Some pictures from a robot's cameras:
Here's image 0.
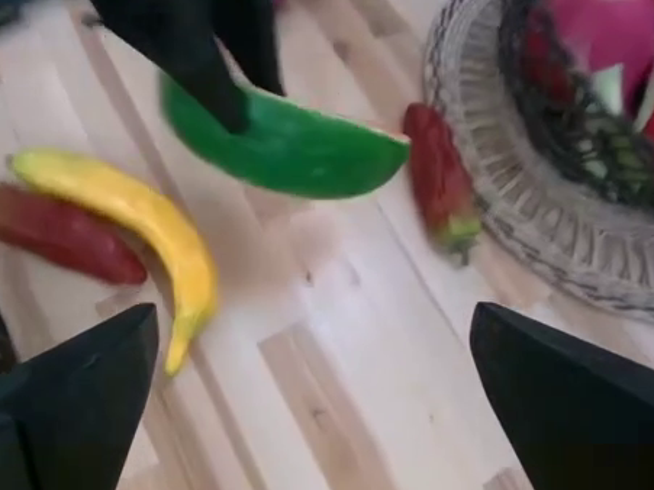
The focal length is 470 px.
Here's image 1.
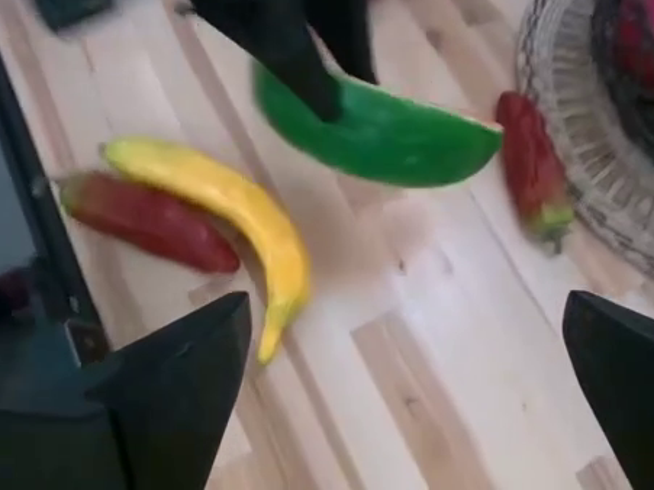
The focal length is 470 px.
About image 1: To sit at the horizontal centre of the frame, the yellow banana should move right.
